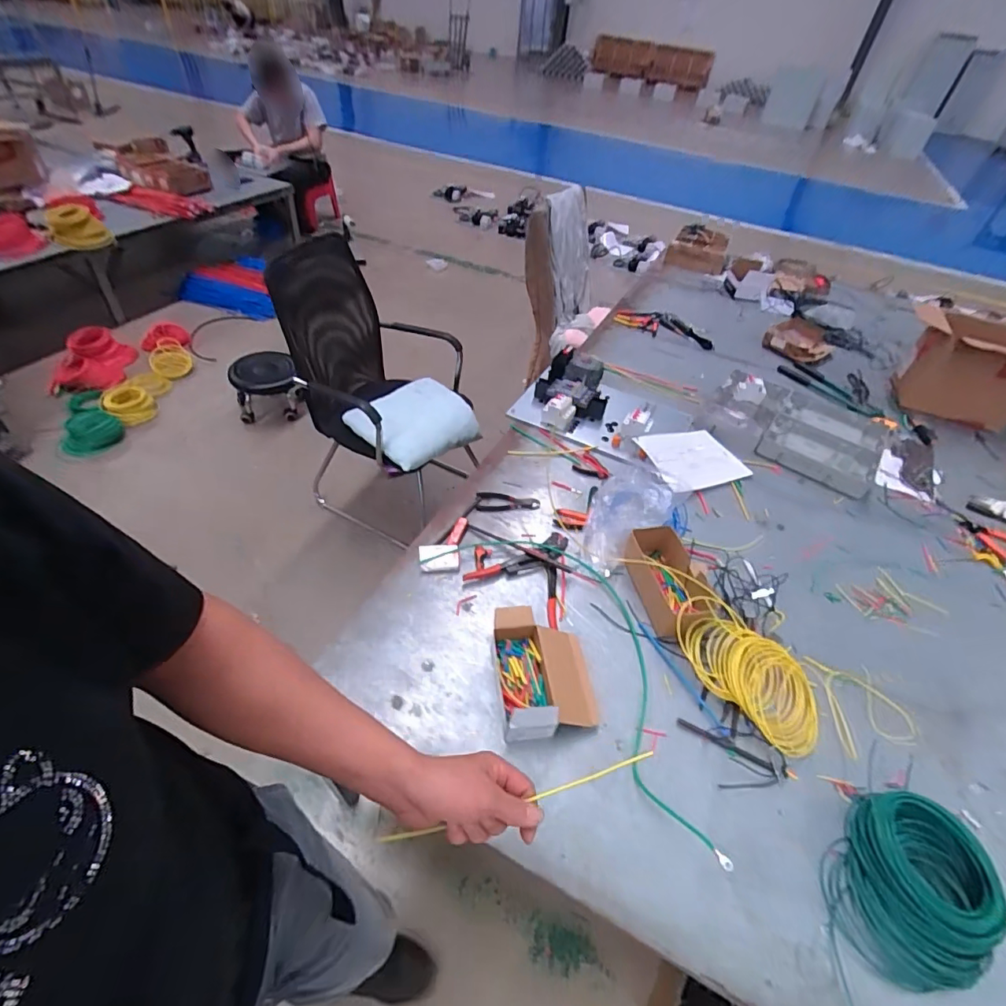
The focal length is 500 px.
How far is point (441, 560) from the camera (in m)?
1.10
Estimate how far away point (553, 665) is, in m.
0.89
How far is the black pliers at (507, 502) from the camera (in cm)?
125.9
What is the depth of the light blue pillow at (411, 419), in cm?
172.2
